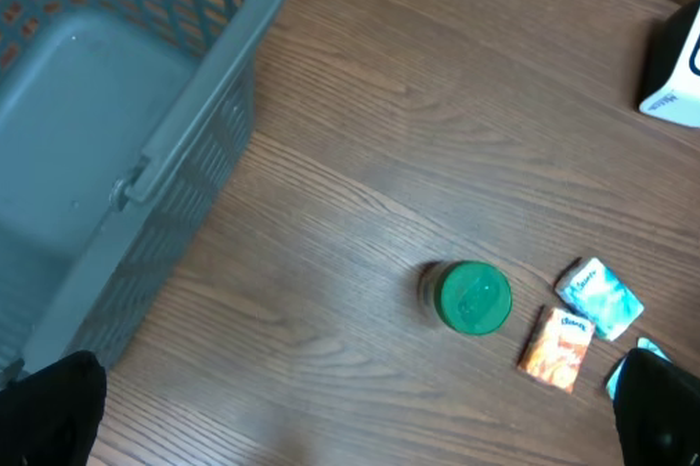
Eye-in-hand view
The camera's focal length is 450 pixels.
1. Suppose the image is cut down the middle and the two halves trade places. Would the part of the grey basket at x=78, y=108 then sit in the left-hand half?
no
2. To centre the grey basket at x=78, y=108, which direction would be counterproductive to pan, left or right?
right
